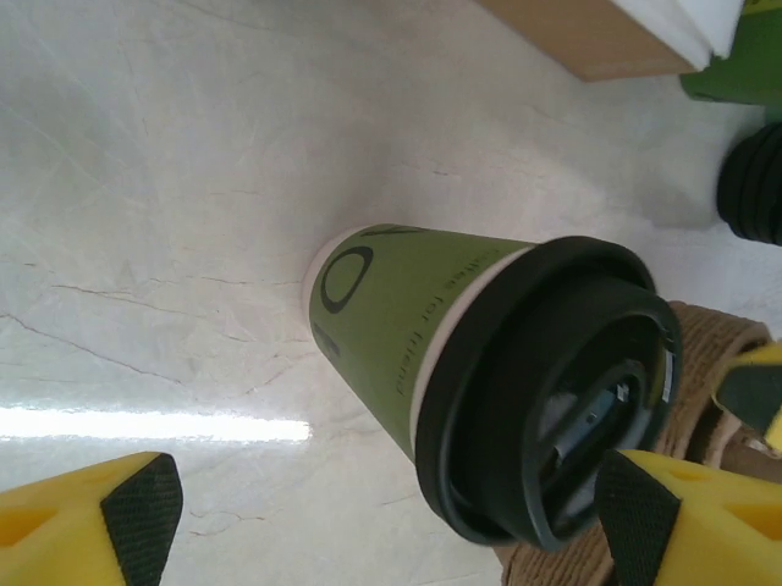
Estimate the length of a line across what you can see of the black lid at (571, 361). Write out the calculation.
Physical span: about 8.3 cm
Endpoints: (448, 521), (644, 267)
Apparent span = sqrt((644 - 448)^2 + (521 - 267)^2) = 321 px
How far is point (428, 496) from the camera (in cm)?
11.7
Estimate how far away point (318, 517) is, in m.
0.240
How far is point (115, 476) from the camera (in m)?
0.077
